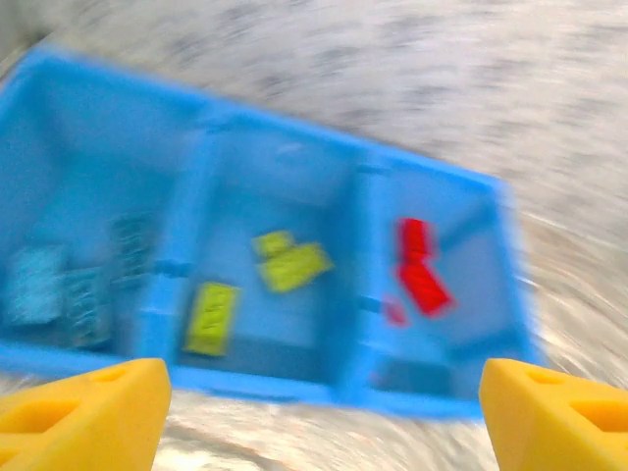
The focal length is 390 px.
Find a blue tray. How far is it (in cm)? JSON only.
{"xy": [105, 144], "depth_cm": 38.6}
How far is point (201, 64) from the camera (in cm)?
48.3
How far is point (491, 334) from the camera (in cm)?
37.0
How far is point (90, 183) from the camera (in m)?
0.387
